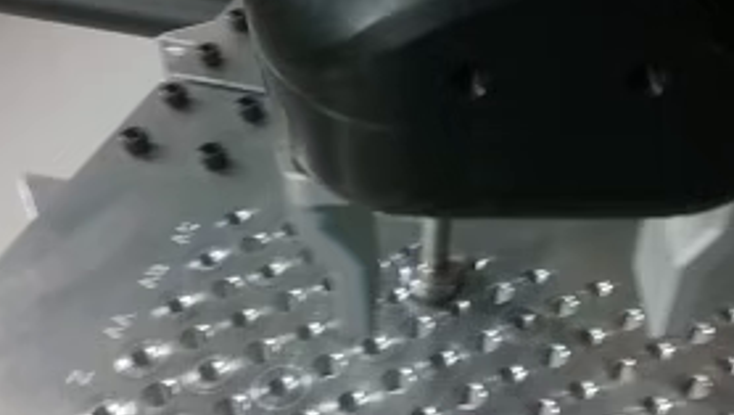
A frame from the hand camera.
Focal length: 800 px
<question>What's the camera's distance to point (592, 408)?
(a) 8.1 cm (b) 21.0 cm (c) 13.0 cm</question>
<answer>(b)</answer>
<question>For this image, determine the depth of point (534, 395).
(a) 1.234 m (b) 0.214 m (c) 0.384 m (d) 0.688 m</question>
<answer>(b)</answer>
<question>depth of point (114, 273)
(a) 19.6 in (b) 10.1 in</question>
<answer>(b)</answer>
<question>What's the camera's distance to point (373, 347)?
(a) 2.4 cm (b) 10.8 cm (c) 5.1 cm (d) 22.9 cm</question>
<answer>(d)</answer>
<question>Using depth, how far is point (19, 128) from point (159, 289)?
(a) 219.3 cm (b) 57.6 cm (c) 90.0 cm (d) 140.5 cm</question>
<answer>(d)</answer>
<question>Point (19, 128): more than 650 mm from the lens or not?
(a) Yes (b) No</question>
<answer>(a)</answer>
